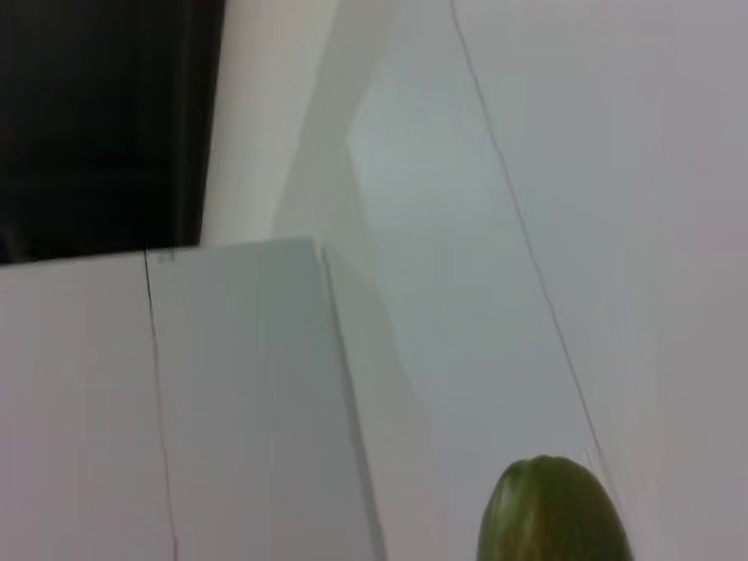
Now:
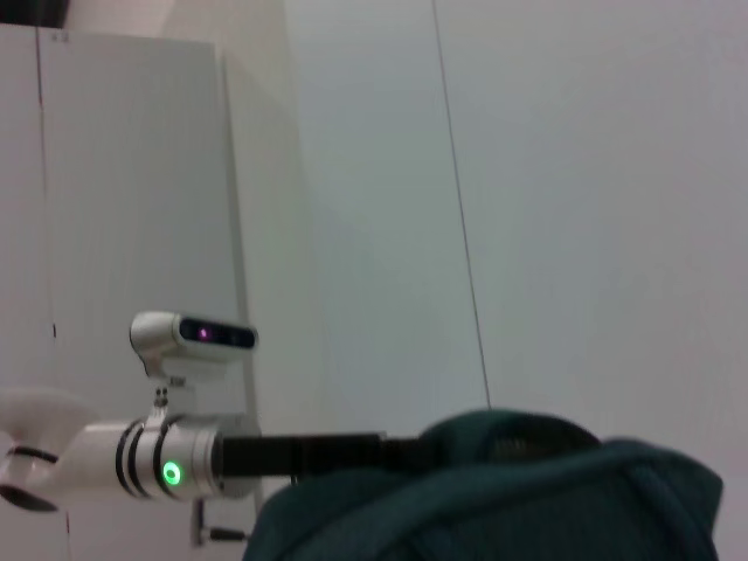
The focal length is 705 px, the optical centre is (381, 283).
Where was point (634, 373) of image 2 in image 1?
out of view
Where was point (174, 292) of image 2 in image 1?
[293, 505]
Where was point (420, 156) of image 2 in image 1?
[523, 342]
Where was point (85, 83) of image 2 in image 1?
[192, 298]
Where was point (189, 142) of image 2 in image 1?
[297, 338]
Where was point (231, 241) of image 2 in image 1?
[349, 438]
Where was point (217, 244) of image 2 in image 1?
[334, 444]
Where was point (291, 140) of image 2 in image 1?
[390, 329]
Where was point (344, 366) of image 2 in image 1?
out of view
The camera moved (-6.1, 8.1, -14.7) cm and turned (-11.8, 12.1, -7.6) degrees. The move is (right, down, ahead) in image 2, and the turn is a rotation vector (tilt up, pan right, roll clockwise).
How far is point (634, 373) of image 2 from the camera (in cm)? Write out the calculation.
Same point in image 1: out of view, so can't triangulate
Depth ≈ 67.3 cm
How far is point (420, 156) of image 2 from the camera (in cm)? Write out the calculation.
Same point in image 1: (523, 342)
Lens distortion: small
Corrected for the turn = (523, 342) rotated by (11.8, -12.1, 7.6) degrees = (373, 205)
Parallax in y = 205 - 156 = 49 px
Pixels from centre = 205 - 283 = -78 px
Depth = (focal length · move down - pixels from centre · move ahead) / parallax = (705 · 8.1 - (-78) · (-14.7)) / 49 = (5710.5 - 1146.6) / 49 = 4563.9 / 49 = 93.1 cm
